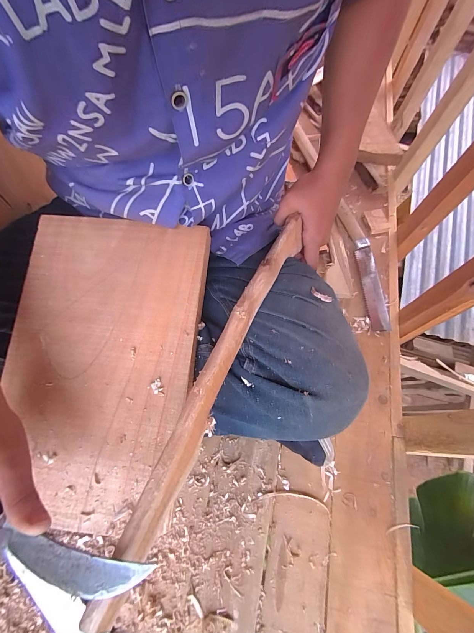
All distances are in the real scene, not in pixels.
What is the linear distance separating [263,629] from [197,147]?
542mm

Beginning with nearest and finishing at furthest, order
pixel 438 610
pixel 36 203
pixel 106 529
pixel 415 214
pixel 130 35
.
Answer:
pixel 130 35 < pixel 106 529 < pixel 438 610 < pixel 36 203 < pixel 415 214

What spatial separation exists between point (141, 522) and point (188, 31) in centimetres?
30.9

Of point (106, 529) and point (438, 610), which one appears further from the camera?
point (438, 610)

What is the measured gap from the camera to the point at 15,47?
14.9 centimetres

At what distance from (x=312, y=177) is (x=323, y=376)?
255 mm

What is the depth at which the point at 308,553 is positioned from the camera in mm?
359

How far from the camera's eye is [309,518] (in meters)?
0.38

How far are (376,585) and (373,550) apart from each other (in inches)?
1.46

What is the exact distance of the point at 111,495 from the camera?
249mm

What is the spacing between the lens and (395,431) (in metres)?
0.44

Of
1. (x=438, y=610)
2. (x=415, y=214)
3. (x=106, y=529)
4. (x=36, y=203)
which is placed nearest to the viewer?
(x=106, y=529)

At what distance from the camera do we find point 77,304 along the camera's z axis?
29.5cm

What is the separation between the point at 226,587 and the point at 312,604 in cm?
11.2

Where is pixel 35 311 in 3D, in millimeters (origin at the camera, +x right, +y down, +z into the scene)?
(-227, -5, 293)

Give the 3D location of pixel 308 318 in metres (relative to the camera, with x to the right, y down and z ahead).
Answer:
(0.073, 0.004, 0.285)

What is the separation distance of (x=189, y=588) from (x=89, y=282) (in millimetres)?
411

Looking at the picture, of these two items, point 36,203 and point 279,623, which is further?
point 36,203

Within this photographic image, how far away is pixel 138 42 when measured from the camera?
167mm

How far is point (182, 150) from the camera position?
0.754 feet

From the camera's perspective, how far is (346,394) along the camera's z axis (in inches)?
9.56

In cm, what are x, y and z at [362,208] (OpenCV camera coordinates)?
(28.9, -24.8, 66.8)

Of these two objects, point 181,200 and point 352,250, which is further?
point 352,250
